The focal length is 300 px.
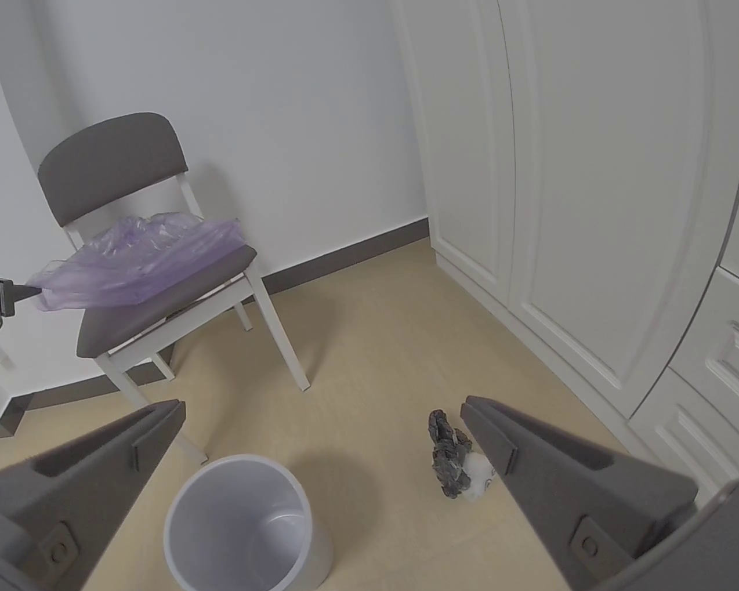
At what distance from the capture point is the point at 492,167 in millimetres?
616

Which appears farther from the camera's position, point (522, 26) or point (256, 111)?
point (256, 111)

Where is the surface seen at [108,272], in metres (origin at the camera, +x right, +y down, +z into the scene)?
(-0.528, -0.031, 0.469)

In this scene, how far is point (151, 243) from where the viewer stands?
20.79 inches

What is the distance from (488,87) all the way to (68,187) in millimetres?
998

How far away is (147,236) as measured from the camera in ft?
1.746

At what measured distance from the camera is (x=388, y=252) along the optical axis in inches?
50.45

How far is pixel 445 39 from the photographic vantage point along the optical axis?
524mm

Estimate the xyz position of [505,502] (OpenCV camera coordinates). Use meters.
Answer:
(0.271, 0.400, 0.510)

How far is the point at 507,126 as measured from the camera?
51.8 centimetres

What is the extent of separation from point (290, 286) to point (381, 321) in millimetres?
436

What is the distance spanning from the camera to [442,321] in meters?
0.922

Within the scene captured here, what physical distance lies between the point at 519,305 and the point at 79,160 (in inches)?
45.71

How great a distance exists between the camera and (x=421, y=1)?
0.504 m

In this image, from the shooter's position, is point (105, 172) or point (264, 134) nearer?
point (105, 172)

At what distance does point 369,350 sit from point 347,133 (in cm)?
73.1

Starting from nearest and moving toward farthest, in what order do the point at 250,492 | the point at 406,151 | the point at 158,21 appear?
1. the point at 250,492
2. the point at 158,21
3. the point at 406,151

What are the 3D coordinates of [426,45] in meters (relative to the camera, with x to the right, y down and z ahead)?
(0.164, -0.599, 0.586)

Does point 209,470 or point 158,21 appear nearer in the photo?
point 209,470

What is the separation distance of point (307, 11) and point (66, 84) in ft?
2.710

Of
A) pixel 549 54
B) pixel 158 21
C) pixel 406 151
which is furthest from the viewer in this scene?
pixel 406 151

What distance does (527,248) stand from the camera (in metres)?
0.626

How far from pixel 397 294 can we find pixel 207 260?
67.8 cm
